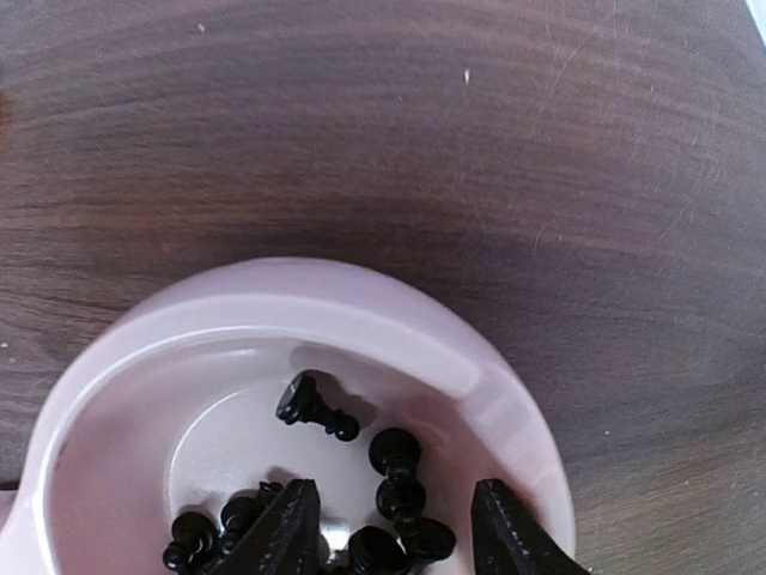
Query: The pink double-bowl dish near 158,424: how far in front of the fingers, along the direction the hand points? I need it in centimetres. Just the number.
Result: 1.1
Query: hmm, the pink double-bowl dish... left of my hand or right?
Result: left
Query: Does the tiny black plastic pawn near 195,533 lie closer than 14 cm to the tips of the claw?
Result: Yep
